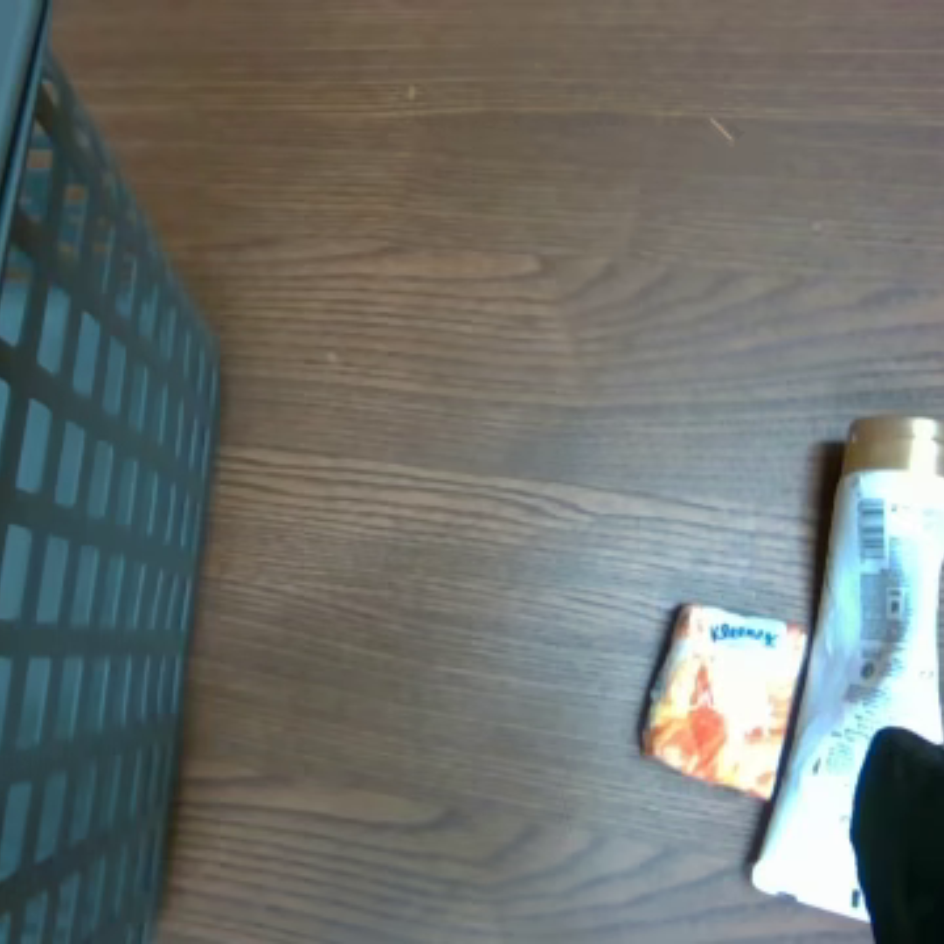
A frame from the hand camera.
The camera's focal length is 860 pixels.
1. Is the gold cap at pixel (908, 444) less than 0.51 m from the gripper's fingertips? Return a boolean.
true
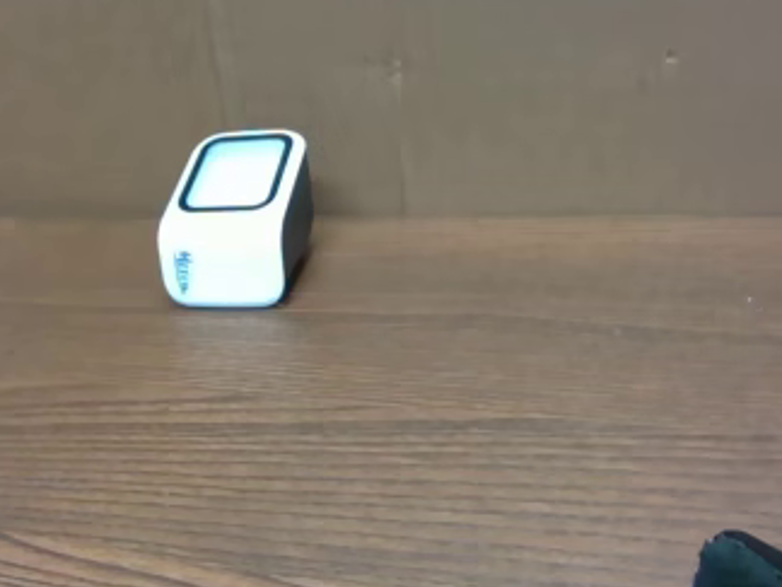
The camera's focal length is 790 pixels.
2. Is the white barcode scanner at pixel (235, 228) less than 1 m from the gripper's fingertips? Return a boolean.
true
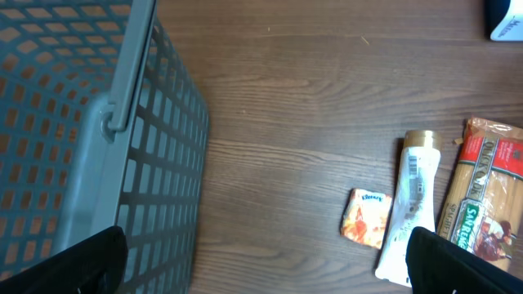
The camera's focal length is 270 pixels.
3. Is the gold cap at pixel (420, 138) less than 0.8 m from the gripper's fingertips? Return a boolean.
true
